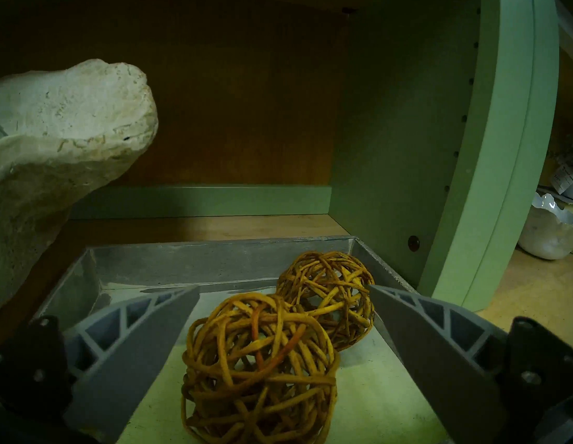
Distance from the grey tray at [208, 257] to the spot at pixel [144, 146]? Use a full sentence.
The grey tray at [208, 257] lies at a distance from the spot at pixel [144, 146] of about 12 centimetres.
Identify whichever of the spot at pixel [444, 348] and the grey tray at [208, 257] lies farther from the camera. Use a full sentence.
From the camera's viewpoint, the farther of the spot at pixel [444, 348] and the grey tray at [208, 257] is the grey tray at [208, 257].
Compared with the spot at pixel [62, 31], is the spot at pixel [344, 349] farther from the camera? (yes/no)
no
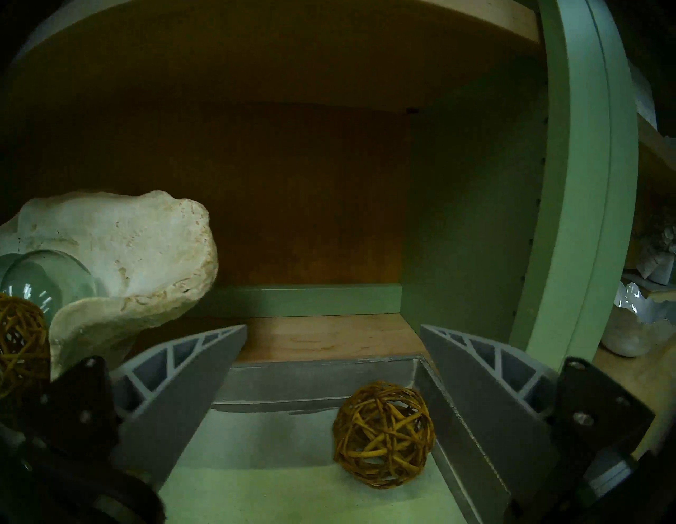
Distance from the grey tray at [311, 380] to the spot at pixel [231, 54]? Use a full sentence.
The grey tray at [311, 380] lies at a distance from the spot at pixel [231, 54] of about 31 centimetres.
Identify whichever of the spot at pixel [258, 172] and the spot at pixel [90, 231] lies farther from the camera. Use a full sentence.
From the camera's viewpoint, the farther of the spot at pixel [258, 172] and the spot at pixel [90, 231] is the spot at pixel [258, 172].
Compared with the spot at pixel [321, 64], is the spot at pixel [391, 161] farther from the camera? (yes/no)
yes
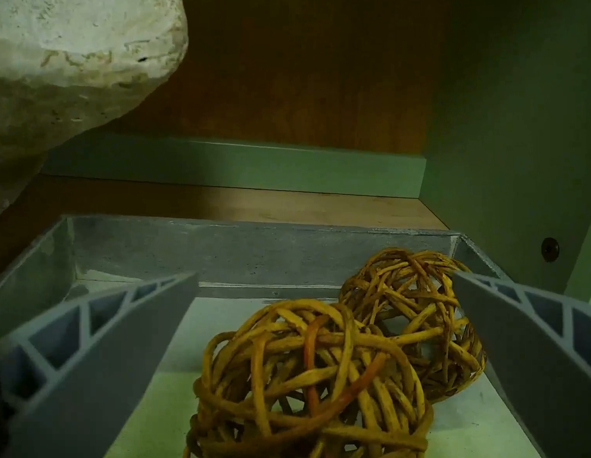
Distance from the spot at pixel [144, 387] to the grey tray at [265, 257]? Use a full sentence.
The spot at pixel [144, 387] lies at a distance from the grey tray at [265, 257] of about 17 centimetres.
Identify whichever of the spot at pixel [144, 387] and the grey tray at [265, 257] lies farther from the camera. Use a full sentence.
From the camera's viewpoint, the farther of the spot at pixel [144, 387] and the grey tray at [265, 257] is the grey tray at [265, 257].
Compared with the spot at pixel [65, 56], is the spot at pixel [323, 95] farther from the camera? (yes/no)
yes
